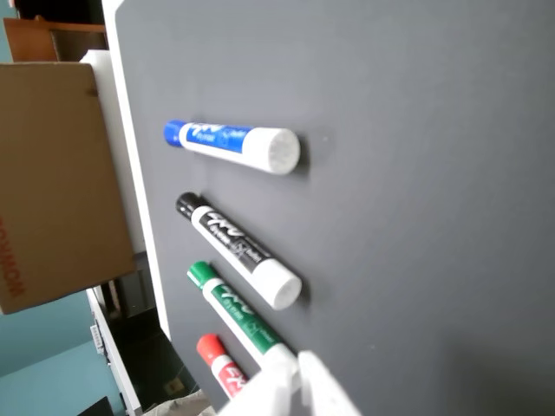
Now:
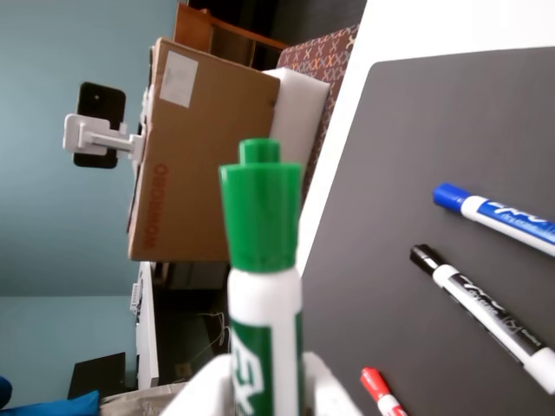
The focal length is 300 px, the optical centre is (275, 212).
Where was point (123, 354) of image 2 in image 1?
[105, 398]
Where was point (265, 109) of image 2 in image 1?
[88, 101]
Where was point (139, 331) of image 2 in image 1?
[113, 370]
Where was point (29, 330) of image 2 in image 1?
[1, 414]
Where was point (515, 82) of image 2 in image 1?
out of view
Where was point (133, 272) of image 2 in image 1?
[84, 316]
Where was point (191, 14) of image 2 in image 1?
[21, 26]
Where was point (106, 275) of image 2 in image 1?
[55, 330]
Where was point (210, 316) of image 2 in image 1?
hidden
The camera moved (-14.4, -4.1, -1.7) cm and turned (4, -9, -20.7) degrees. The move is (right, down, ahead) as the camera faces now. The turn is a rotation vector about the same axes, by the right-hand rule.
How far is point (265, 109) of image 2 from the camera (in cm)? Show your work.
In image 1: (88, 101)
Lens distortion: small
Corrected for the turn = (88, 101) rotated by (-4, 9, 20.7) degrees = (193, 86)
Disparity in x = 193 − 265 = -72 px
Pixels from centre = 193 − 275 = -82 px
Depth = (focal length × move right − pixels from centre × move ahead) ÷ disparity = (300 × (-14.4) − (-82) × (-1.7)) ÷ (-72) = (-4320 − 139.4) ÷ (-72) = -4459.4 ÷ (-72) = 61.9 cm
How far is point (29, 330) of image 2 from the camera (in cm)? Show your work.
In image 1: (1, 414)
Lens distortion: too large to triangulate
Depth by eye ≈ 214.5 cm
